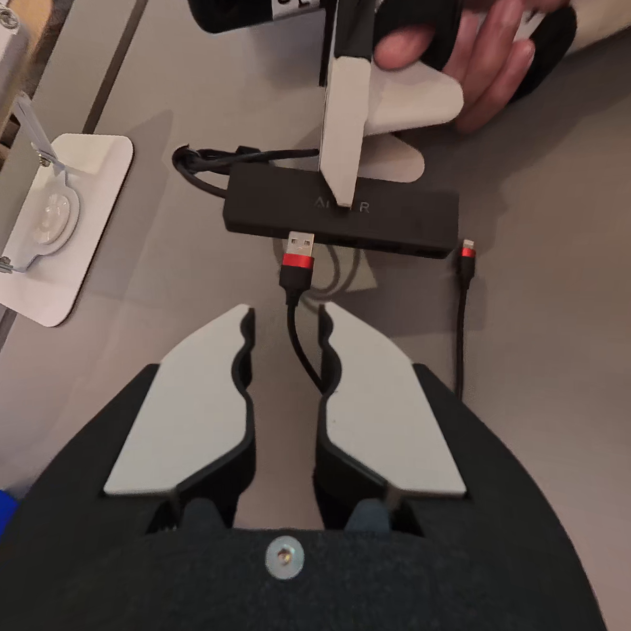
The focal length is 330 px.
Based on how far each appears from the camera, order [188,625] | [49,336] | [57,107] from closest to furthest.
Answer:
1. [188,625]
2. [49,336]
3. [57,107]

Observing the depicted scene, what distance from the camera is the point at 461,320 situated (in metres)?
0.201

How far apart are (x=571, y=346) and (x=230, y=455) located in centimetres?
19.8

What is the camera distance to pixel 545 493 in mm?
175

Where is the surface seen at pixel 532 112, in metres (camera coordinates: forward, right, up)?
(0.227, 0.135, 0.127)

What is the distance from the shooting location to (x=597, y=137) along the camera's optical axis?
8.32 inches

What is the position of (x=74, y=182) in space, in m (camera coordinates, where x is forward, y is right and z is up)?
(0.369, -0.287, 0.155)

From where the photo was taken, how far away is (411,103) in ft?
0.493

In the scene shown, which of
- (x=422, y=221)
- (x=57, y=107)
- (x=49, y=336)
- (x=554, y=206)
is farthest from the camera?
(x=57, y=107)

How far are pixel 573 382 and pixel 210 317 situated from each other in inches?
9.58

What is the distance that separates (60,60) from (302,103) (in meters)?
0.426

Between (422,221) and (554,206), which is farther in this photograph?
(554,206)

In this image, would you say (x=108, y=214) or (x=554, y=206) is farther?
(x=108, y=214)

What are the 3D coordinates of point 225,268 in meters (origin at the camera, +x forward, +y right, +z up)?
(0.275, -0.080, 0.038)

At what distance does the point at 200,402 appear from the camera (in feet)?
0.253

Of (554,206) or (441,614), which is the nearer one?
(441,614)

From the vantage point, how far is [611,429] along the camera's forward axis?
174 millimetres

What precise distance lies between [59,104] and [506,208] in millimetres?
555

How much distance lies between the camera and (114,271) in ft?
1.042

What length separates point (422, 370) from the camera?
0.093 metres

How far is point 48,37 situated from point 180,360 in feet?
10.026

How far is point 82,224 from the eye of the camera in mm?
346

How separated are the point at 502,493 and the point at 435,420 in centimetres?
1.9
